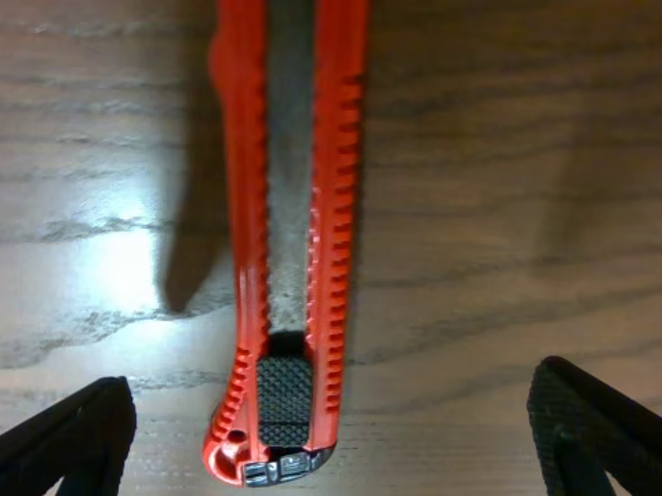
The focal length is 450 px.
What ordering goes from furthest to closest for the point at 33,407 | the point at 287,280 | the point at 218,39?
1. the point at 33,407
2. the point at 287,280
3. the point at 218,39

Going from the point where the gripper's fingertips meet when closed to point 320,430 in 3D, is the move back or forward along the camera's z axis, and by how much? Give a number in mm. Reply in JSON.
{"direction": "forward", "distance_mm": 23}

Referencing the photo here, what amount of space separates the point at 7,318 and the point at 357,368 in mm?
91

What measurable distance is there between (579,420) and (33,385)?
5.24 inches

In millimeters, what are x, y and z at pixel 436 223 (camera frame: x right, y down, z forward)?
(24, -5, 102)

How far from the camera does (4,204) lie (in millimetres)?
95

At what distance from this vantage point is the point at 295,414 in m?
0.11

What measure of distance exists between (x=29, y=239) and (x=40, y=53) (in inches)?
1.64

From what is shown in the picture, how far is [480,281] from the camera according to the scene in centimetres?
11.0

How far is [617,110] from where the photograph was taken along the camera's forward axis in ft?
0.30

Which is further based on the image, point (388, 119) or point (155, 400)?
point (155, 400)

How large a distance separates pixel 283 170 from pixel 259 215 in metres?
0.01

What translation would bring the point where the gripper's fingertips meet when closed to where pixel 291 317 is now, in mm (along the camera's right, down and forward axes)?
(-6, -18, 9)

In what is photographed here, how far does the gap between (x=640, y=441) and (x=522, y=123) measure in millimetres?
59

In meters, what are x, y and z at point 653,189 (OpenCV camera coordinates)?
(0.071, -0.013, 0.100)

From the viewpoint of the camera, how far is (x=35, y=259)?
0.333ft

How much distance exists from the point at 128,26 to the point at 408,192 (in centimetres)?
6.3

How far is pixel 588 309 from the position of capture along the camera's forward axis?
11.6cm

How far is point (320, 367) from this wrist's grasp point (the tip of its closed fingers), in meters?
0.01

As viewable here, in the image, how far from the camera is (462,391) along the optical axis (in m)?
0.13

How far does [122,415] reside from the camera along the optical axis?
0.302 feet

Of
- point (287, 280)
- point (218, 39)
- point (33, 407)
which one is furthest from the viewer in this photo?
point (33, 407)

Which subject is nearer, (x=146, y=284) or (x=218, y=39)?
(x=218, y=39)

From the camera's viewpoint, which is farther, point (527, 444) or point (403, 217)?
point (527, 444)

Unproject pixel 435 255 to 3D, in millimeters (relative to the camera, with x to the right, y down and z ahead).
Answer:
(24, 2, 106)

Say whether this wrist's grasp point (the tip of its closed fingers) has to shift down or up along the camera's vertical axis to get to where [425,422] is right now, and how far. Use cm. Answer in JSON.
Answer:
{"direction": "down", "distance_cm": 1.8}

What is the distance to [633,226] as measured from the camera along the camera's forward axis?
104 mm
